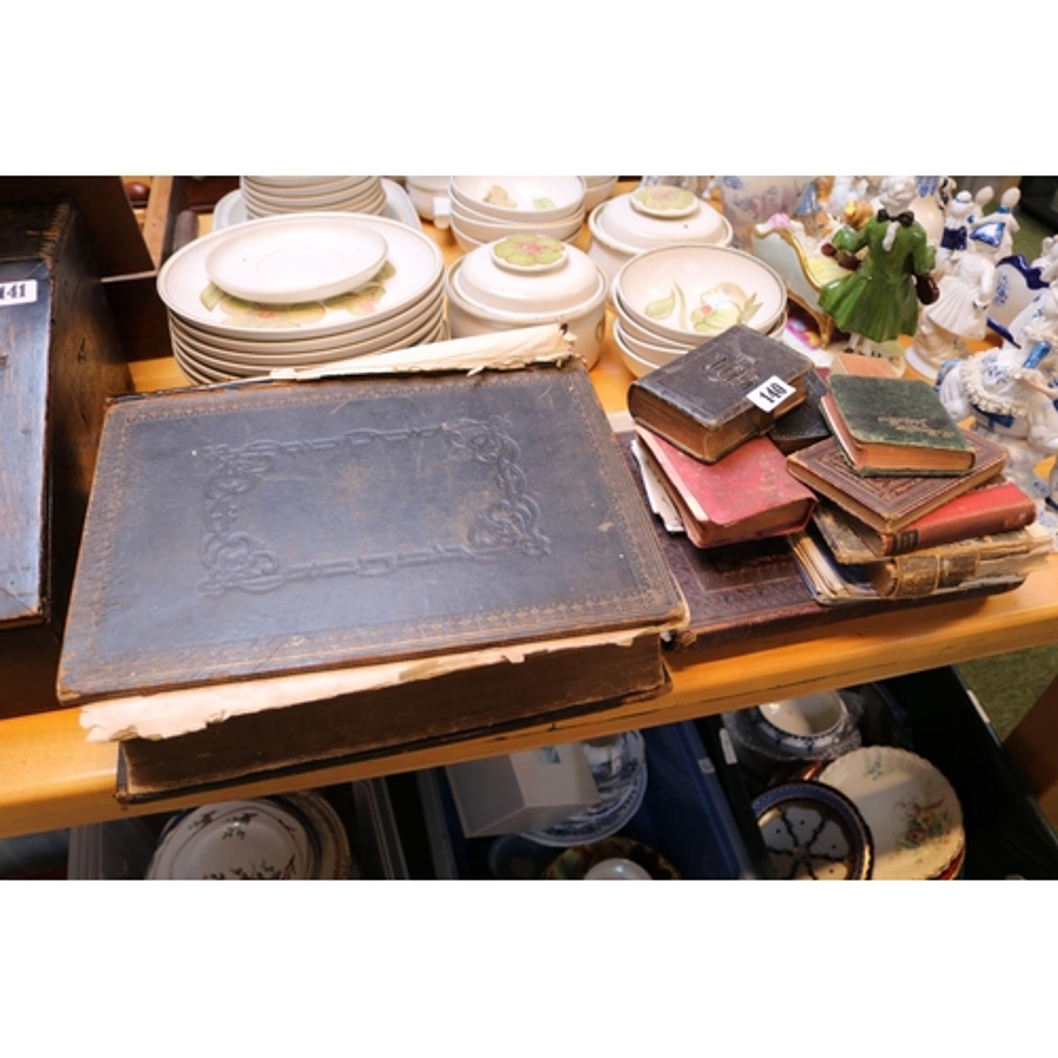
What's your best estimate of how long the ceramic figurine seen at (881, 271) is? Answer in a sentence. Physically, the ceramic figurine seen at (881, 271) is about 153 millimeters in length.
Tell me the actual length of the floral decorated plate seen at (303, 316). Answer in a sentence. In real life, the floral decorated plate seen at (303, 316) is about 223 millimeters long.
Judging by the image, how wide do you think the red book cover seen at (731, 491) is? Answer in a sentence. The red book cover seen at (731, 491) measures 76 millimeters across.
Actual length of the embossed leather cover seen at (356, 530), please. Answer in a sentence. In real life, the embossed leather cover seen at (356, 530) is about 370 millimeters long.
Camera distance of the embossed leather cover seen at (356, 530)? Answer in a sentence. The photo places the embossed leather cover seen at (356, 530) at a depth of 786 millimeters.
